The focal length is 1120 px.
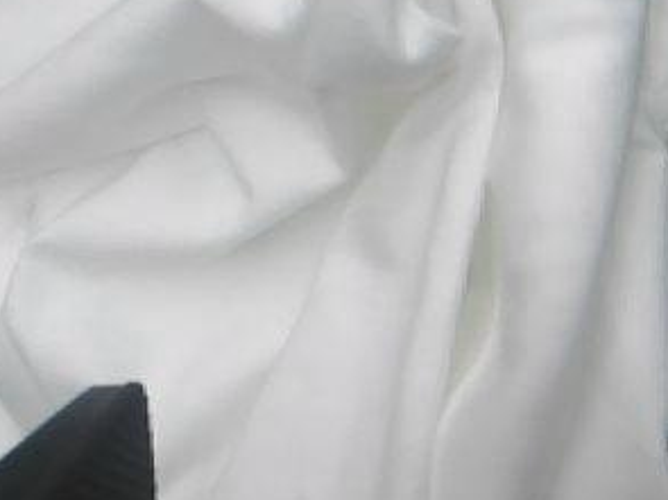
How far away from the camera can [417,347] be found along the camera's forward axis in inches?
8.03

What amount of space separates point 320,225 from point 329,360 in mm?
33

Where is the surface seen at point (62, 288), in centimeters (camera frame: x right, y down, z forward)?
(-6.2, 0.8, 26.4)

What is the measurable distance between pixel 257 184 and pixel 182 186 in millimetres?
22

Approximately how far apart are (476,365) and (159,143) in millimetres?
101

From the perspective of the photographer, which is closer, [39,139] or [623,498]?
[623,498]

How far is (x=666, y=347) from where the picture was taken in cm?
19.6

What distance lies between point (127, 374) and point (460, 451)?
86 mm

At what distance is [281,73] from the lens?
235mm

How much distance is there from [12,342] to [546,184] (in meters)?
0.14

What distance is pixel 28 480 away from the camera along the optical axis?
10.0 cm

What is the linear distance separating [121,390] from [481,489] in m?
0.10

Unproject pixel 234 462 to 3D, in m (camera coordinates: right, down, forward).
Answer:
(-0.020, 0.043, 0.234)

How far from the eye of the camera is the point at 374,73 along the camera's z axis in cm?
22.0

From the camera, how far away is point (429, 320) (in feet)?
0.67

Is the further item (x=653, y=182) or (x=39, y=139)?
(x=39, y=139)

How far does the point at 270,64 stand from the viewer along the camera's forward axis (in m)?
0.23

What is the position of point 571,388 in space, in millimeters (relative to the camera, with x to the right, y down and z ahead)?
(42, 24, 197)

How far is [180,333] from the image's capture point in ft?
0.82

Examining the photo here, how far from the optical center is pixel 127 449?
116mm
